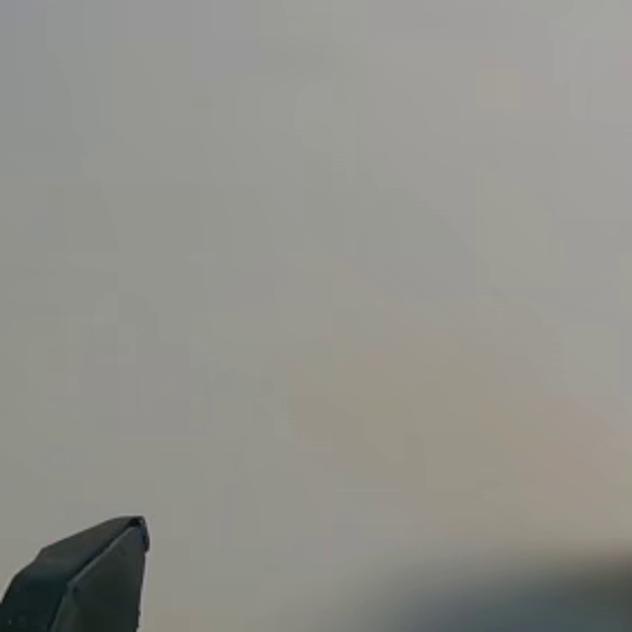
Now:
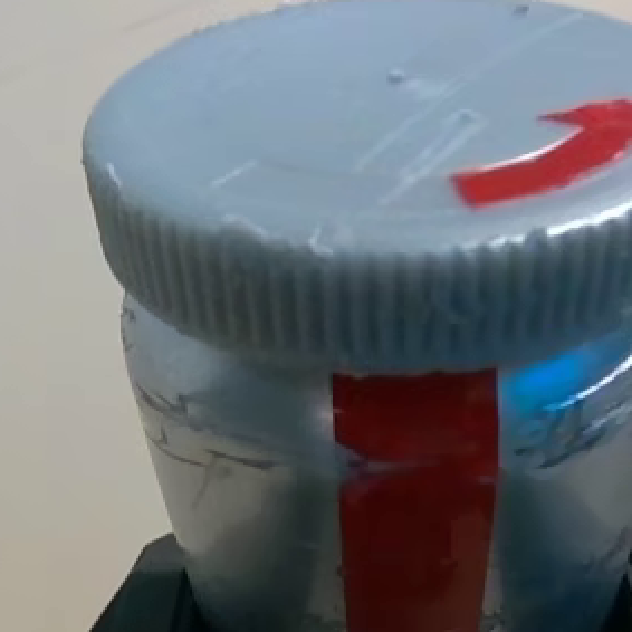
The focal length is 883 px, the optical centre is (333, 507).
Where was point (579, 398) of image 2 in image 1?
out of view
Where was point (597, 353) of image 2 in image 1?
out of view
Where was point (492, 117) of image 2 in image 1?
out of view
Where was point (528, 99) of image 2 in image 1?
out of view
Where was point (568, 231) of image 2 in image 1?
out of view
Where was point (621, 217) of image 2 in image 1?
out of view
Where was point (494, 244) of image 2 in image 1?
out of view
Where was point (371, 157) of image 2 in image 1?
out of view
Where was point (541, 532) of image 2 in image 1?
out of view
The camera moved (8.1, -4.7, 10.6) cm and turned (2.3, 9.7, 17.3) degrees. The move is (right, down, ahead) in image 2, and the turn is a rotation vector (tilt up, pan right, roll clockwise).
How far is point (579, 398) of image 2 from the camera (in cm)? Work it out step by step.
Match in image 1: out of view, so can't triangulate
Depth ≈ 6.9 cm
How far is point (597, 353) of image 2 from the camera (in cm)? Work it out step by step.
Match in image 1: out of view, so can't triangulate
Depth ≈ 6.8 cm
